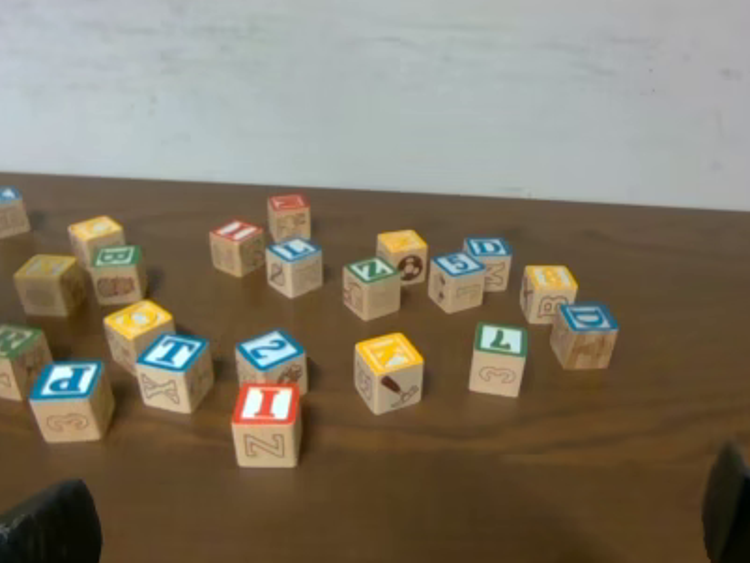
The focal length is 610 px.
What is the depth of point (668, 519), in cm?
28.7
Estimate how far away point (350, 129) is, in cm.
58.0
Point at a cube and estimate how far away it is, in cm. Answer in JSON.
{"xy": [389, 365], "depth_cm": 32.9}
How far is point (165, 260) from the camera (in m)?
0.474
